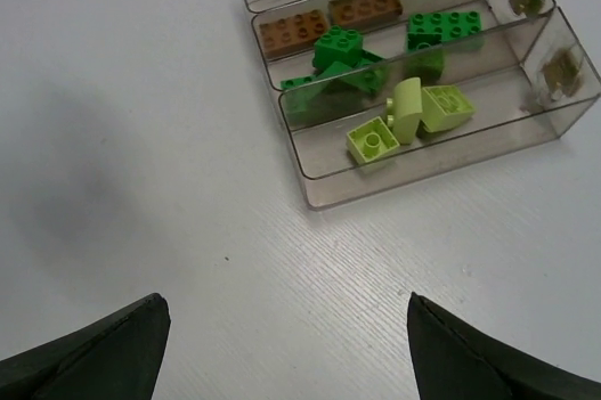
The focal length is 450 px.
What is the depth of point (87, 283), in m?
0.373
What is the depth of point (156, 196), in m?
0.390
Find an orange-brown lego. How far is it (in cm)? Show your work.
Location: (375, 7)
Opposite edges: (332, 20), (399, 0)
Span in the image = √((399 - 332)² + (20 - 0)²) = 70 px
Real span ≈ 6.6 cm
Distance from the camera = focal length · real span / span in the image = 450 · 6.6 / 70 = 42.4 cm
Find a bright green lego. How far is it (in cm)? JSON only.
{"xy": [446, 106], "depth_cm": 36.2}
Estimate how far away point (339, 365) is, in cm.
34.1
